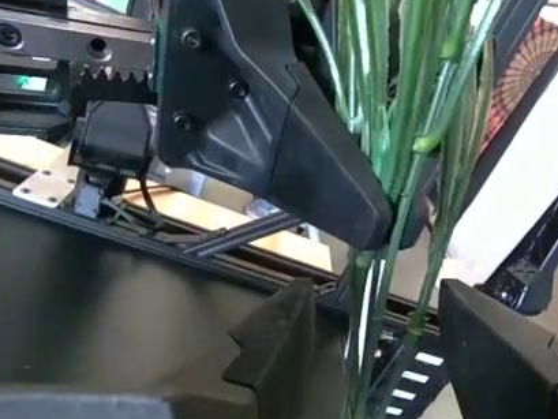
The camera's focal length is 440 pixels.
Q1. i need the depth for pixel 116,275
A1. 55 cm

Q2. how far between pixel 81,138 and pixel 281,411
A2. 54 cm

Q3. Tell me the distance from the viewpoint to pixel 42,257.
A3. 53 cm

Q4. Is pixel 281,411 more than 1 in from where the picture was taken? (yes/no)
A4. yes

